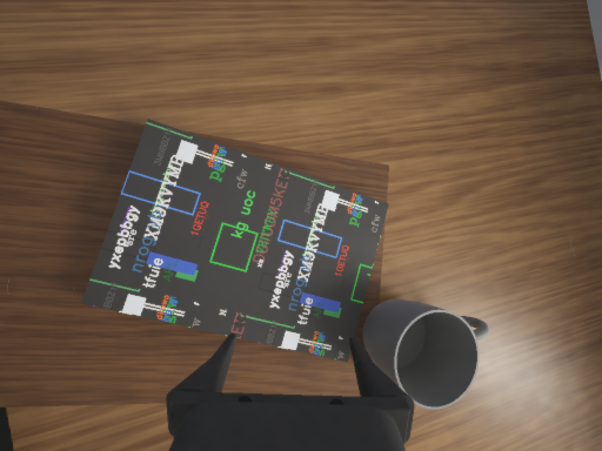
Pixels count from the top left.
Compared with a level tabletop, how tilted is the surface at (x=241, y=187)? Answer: about 0 degrees
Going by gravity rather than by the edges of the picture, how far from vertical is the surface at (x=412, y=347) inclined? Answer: about 90 degrees
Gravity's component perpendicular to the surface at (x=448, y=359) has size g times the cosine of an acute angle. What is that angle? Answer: about 87 degrees
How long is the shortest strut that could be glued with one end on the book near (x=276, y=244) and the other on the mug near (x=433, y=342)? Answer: about 1.5 cm
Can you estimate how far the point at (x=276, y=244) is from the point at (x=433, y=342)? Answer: about 20.3 cm
